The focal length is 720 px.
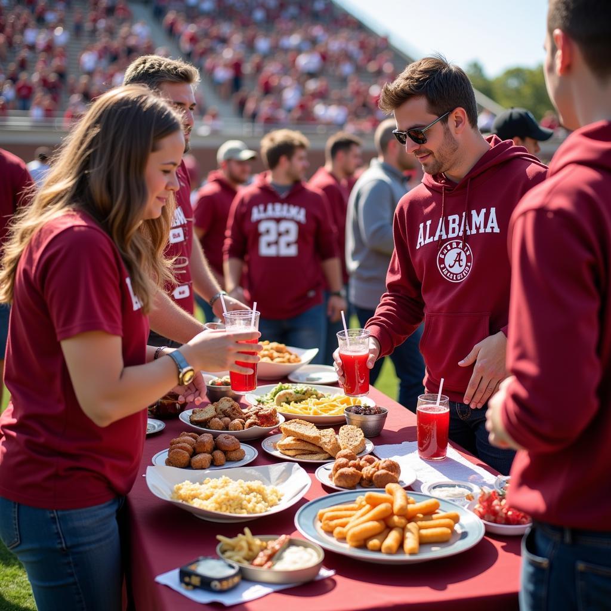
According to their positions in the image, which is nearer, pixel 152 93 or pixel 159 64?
pixel 152 93

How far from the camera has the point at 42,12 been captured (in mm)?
29188

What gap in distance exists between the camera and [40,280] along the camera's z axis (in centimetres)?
190

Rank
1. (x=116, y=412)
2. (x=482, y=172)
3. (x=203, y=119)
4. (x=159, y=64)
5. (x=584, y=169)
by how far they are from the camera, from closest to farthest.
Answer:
(x=584, y=169) → (x=116, y=412) → (x=482, y=172) → (x=159, y=64) → (x=203, y=119)

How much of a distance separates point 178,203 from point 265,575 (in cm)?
262

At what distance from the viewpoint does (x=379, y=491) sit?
230 cm

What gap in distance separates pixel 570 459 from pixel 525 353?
0.26 metres

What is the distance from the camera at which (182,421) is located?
3.24m

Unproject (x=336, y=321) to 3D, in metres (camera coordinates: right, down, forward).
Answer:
(0.32, 0.16, 7.25)

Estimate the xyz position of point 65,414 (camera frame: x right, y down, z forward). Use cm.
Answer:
(-67, 30, 199)

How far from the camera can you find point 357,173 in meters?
9.72

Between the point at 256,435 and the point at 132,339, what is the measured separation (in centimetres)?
103

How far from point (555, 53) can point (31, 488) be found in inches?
69.1

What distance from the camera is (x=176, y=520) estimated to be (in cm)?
227

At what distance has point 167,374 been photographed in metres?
2.04

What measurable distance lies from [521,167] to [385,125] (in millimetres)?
3599

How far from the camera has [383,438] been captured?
302 cm

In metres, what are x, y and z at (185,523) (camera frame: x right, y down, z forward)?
(-0.38, 0.69, 2.25)

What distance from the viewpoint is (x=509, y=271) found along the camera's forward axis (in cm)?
286

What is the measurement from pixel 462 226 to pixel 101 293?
164 centimetres

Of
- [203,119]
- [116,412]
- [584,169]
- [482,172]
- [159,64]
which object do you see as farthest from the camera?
[203,119]

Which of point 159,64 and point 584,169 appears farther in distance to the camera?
point 159,64
